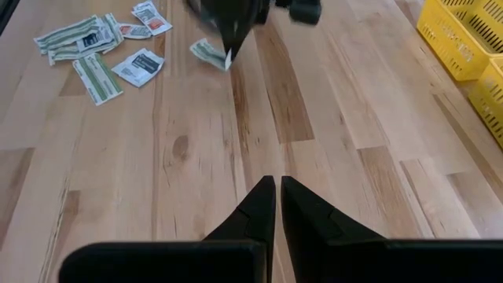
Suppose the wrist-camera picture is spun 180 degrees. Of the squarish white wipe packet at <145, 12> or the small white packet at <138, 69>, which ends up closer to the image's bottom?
The squarish white wipe packet.
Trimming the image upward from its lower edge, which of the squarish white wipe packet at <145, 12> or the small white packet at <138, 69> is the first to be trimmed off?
The small white packet.
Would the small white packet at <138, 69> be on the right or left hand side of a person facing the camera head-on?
Right.
